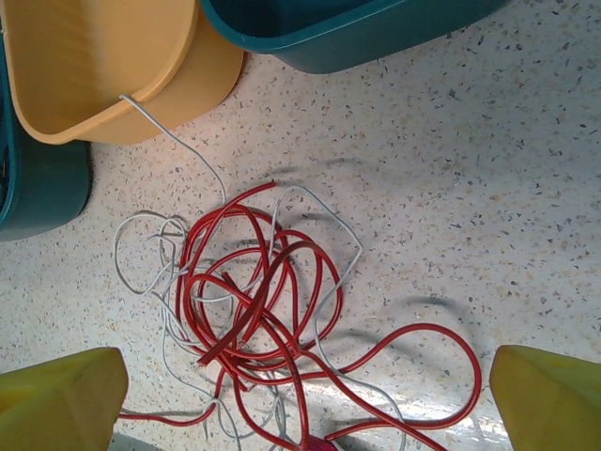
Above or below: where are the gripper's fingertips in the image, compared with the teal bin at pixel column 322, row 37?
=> below
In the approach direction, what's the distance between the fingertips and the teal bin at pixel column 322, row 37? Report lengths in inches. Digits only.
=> 4.1
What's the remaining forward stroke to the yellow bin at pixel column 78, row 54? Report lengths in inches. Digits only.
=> 9.9
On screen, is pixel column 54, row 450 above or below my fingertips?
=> below
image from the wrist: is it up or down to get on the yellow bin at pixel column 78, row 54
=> up
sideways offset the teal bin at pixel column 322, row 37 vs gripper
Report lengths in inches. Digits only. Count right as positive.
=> 0.3
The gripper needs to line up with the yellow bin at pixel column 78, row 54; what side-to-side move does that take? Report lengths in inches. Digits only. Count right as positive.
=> -7.1
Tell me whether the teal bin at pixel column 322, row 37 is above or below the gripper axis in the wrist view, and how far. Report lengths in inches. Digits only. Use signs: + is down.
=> -3.0
